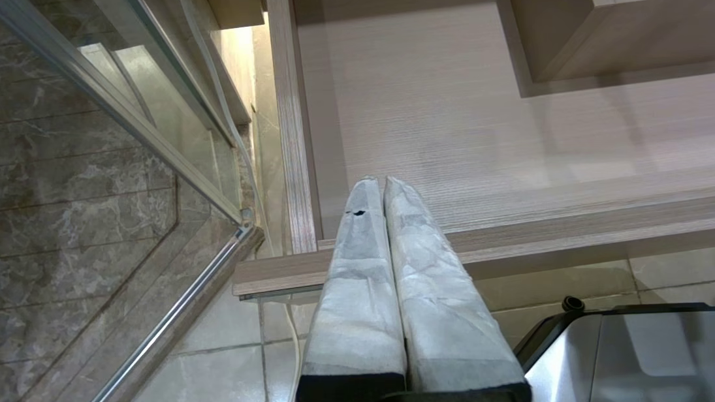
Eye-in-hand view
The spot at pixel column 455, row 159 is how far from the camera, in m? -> Roughly 0.449 m
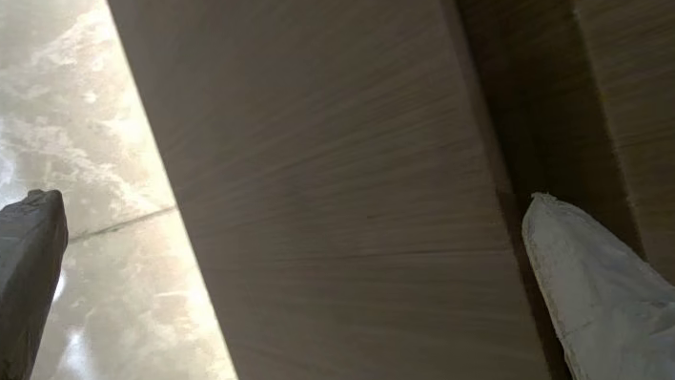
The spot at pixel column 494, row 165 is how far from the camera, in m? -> Roughly 0.168 m
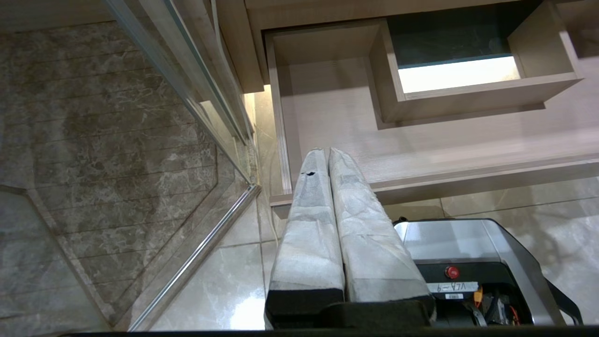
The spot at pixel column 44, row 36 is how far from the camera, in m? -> Roughly 1.103 m
